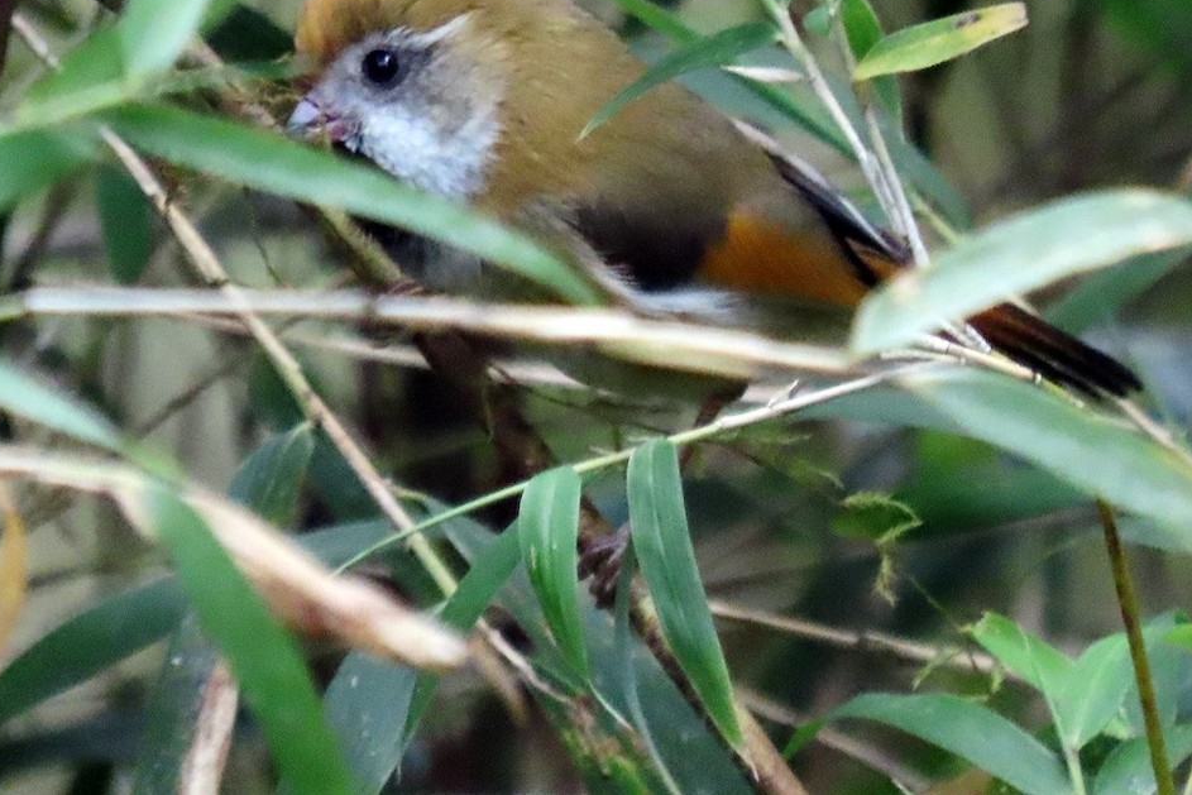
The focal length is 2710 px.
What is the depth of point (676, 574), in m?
0.32
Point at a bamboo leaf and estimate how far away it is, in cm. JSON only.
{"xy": [1028, 259], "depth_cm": 26.4}
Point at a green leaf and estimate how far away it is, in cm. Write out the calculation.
Pixel: (336, 187)
Edge pixels: (118, 110), (592, 292)
Span in the image = sqrt((592 - 118)^2 + (292 - 110)^2) = 508 px
Physical span: about 5.2 cm
Distance from the camera = focal length * physical span / span in the image = 2710 * 5.2 / 508 = 27.7 cm
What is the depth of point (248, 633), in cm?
26.5
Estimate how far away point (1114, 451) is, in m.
0.28
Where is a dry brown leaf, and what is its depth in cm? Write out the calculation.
Pixel: (319, 590)
Edge pixels: (127, 491), (455, 666)
Span in the image = sqrt((455 - 127)^2 + (666 - 491)^2) = 372 px
Physical span: about 3.7 cm
Distance from the camera = focal length * physical span / span in the image = 2710 * 3.7 / 372 = 27.0 cm
